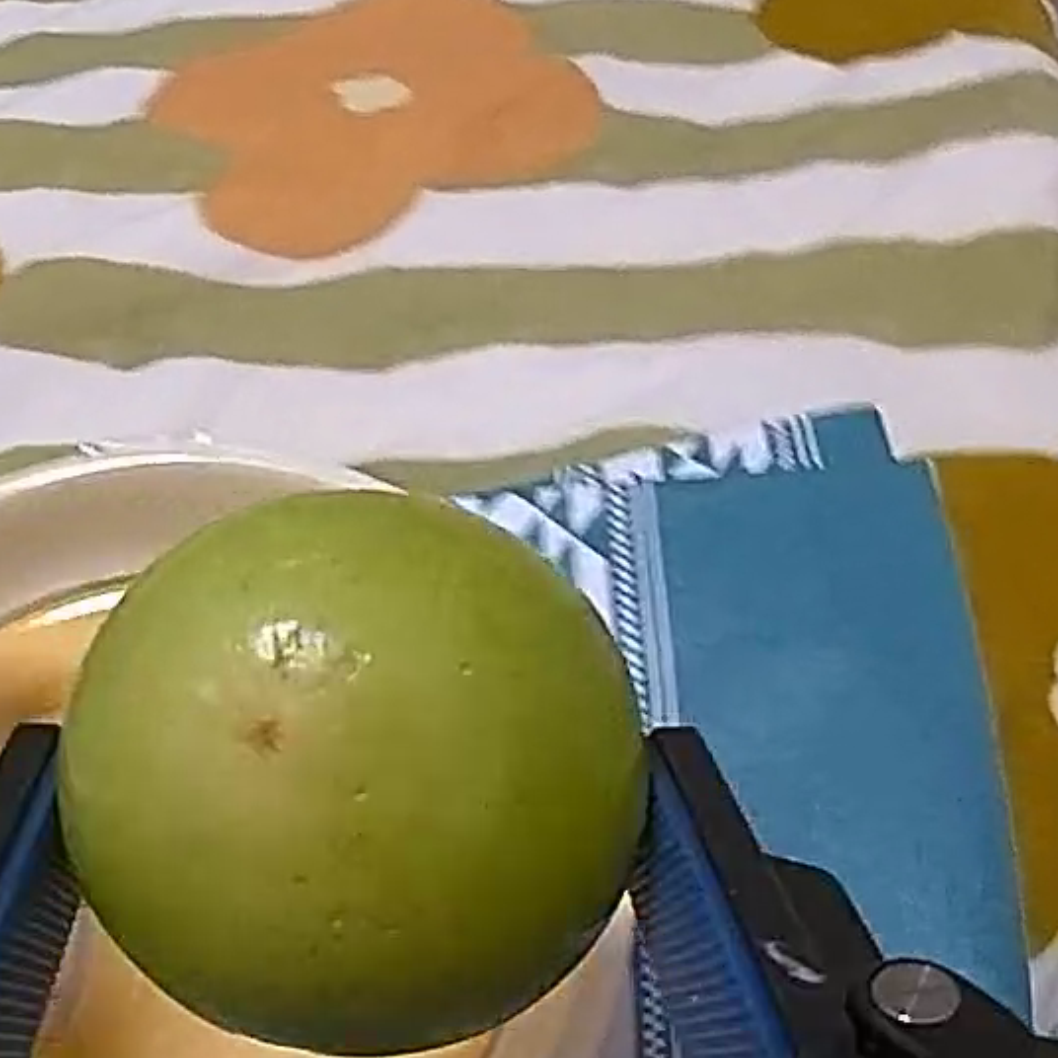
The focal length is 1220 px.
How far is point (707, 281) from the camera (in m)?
0.608
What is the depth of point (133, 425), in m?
0.610
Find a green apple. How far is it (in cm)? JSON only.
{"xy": [350, 739], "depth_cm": 8.7}
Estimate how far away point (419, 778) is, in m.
0.087
